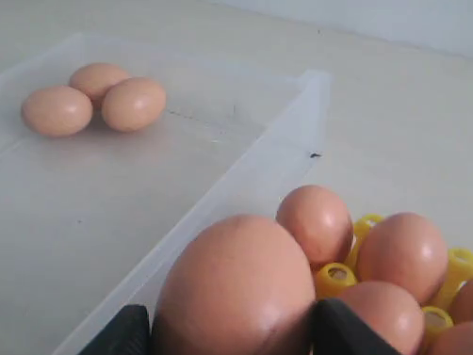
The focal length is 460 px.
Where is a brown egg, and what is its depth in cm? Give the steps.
Location: (231, 325)
Opposite edges: (155, 314), (309, 342)
Apparent size = sqrt((309 - 155)^2 + (342 - 314)^2) = 157 px
Actual size ≈ 3.7 cm
Distance = focal length * actual size / apparent size = 460 * 3.7 / 157 = 10.8 cm
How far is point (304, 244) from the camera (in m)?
0.243
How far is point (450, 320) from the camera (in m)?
0.210
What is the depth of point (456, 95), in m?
0.439
